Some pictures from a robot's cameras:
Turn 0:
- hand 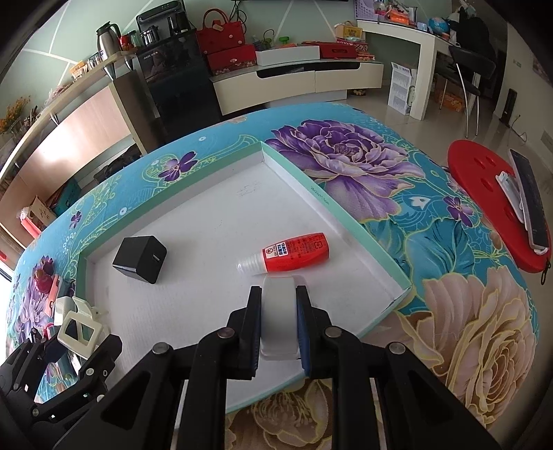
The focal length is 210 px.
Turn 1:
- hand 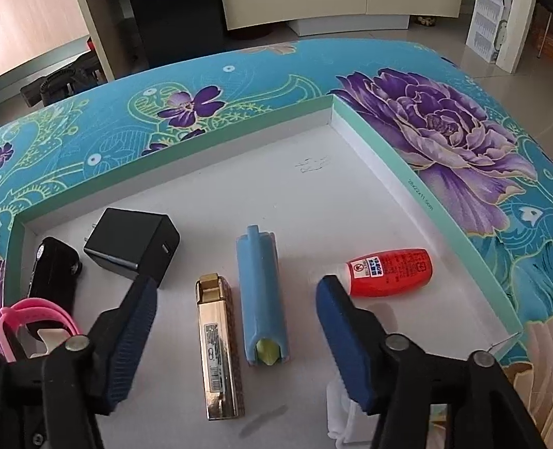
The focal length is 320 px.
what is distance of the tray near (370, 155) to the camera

23.8 cm.

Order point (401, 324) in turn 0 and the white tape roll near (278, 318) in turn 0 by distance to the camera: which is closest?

The white tape roll near (278, 318) in turn 0.

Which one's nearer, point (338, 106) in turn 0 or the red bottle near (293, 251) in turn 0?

The red bottle near (293, 251) in turn 0.

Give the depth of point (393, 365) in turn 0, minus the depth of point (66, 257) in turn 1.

-13.4 cm.

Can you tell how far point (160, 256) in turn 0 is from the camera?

19.6 cm.

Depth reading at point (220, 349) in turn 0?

6.7 cm.

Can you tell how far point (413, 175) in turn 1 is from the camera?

20.1 cm.

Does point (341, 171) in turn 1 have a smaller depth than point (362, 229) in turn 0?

No.

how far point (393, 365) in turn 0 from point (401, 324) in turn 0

10.5 cm.

